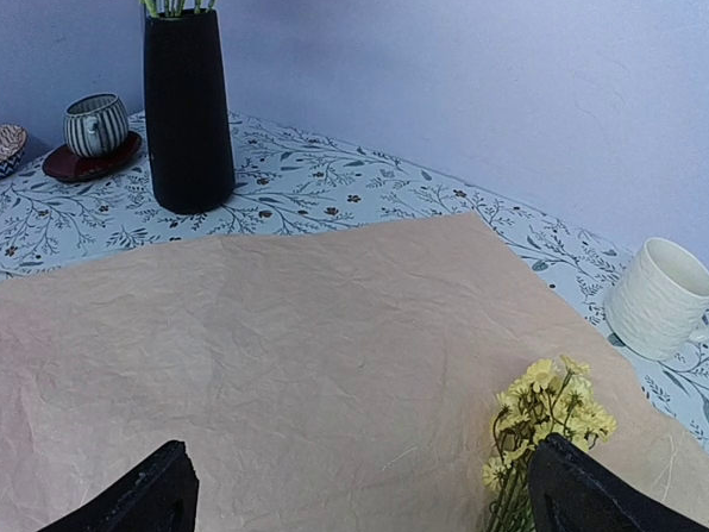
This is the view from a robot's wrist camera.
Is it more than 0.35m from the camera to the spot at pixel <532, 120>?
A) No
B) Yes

B

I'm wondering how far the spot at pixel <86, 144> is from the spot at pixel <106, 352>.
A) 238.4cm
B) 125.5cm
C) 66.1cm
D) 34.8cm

D

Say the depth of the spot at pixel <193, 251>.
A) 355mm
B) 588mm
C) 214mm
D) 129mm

A

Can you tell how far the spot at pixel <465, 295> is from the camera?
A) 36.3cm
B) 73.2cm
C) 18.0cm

A

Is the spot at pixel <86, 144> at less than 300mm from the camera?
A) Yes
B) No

B

